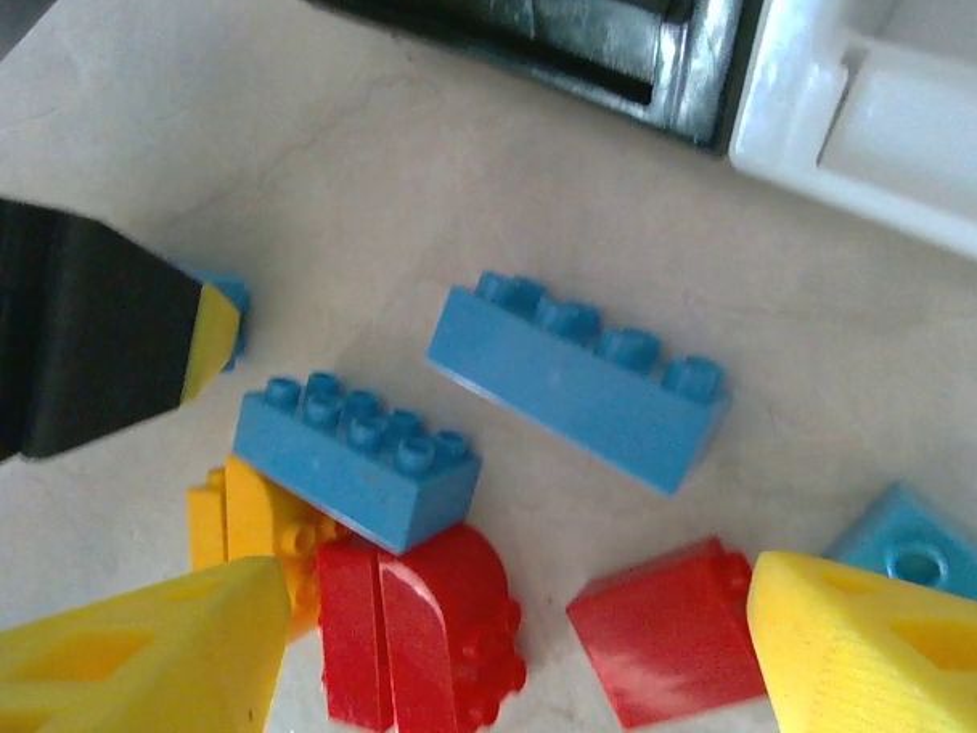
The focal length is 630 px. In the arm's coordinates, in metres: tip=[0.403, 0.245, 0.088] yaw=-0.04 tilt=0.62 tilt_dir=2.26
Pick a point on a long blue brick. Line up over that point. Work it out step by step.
Long blue brick: pixel (579, 383)
Going straight down, the gripper lands at: (641, 485)
Gap right in the picture: about -0.004 m
Gap up in the picture: about 0.027 m
Picture right, in the arm's axes = (cos(yaw), sin(yaw)) = (cos(-0.04), sin(-0.04)) = (0.999, -0.040)
Picture up, in the arm's axes = (-sin(yaw), cos(yaw)) = (0.040, 0.999)
Move = gap right * picture right + gap up * picture up = -0.004 * (0.999, -0.040) + 0.027 * (0.040, 0.999) = (-0.003, 0.027) m
New position = tip + move = (0.403, 0.245) + (-0.003, 0.027) = (0.400, 0.272) m
Distance to move = sqrt((-0.003)^2 + 0.027^2) = 0.027 m
Lined up already (within 0.02 m)? 0.027 >= 0.02, so no
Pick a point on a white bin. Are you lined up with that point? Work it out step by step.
White bin: pixel (900, 114)
Going straight down, the gripper lands at: (641, 485)
Gap right in the picture: about 0.052 m
Gap up in the picture: about 0.070 m
Picture right, in the arm's axes = (cos(yaw), sin(yaw)) = (cos(-0.04), sin(-0.04)) = (0.999, -0.040)
Picture up, in the arm's axes = (-sin(yaw), cos(yaw)) = (0.040, 0.999)
Move = gap right * picture right + gap up * picture up = 0.052 * (0.999, -0.040) + 0.070 * (0.040, 0.999) = (0.055, 0.068) m
New position = tip + move = (0.403, 0.245) + (0.055, 0.068) = (0.458, 0.313) m
Distance to move = sqrt(0.055^2 + 0.068^2) = 0.087 m
Lined up (within 0.02 m)? 0.087 >= 0.02, so no
